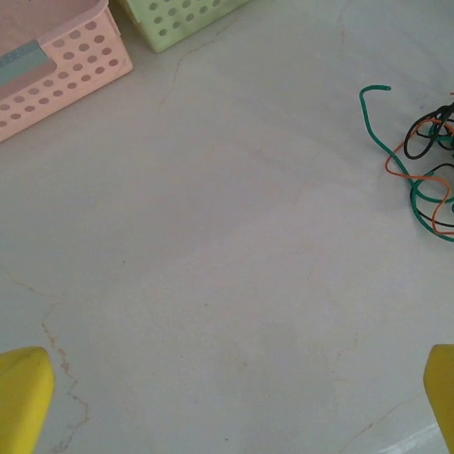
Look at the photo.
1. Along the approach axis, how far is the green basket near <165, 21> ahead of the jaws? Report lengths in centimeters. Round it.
31 cm from the fingertips.
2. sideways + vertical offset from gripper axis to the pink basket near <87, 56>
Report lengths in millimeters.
The sideways and vertical offset from the gripper's axis to the pink basket near <87, 56> is 129 mm to the left and 66 mm up.
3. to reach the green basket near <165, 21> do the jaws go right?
no
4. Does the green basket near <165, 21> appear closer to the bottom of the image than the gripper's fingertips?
No.
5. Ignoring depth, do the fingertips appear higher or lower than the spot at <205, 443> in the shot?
In the shot, the fingertips appear higher than the spot at <205, 443>.
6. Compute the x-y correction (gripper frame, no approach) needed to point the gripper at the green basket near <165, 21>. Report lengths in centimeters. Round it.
Move the gripper 6 cm to the left and 9 cm up.
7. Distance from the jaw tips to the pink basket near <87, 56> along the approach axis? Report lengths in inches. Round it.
Approximately 11 in.
